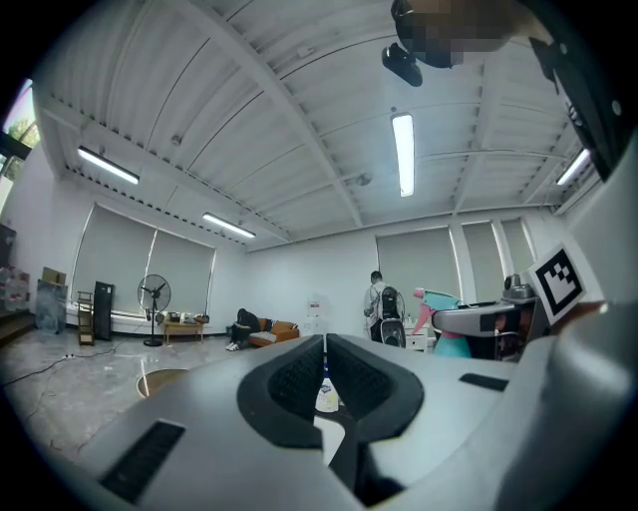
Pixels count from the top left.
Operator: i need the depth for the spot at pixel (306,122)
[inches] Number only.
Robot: 44.9
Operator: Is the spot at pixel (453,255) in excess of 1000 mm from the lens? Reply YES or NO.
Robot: YES
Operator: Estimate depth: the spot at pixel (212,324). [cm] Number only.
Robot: 337.4
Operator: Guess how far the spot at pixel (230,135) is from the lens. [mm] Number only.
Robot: 1268
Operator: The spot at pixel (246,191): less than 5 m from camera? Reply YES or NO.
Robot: YES
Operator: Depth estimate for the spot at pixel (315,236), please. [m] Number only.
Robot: 3.398
